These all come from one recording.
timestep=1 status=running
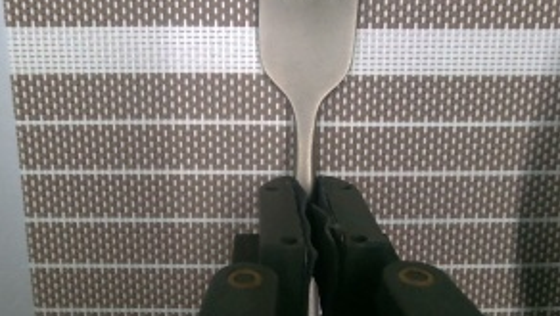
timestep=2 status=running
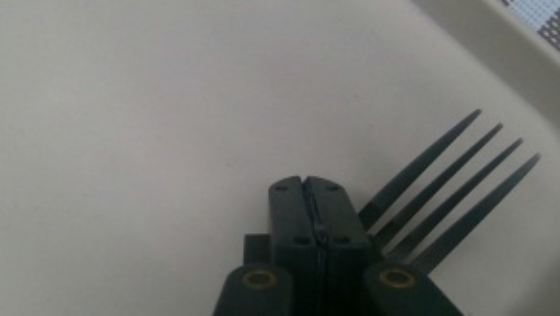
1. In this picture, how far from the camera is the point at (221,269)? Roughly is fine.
0.11 m
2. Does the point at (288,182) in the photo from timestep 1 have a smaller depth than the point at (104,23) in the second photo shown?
yes
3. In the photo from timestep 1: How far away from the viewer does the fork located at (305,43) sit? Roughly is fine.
0.10 m
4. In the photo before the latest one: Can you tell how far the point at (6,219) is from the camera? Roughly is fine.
0.11 m
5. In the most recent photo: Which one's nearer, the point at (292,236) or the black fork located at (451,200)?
the point at (292,236)
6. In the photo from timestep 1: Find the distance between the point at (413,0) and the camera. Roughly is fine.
0.11 m
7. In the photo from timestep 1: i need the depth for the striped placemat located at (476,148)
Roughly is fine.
0.11 m
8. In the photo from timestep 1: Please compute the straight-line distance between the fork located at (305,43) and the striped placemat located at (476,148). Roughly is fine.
0.05 m
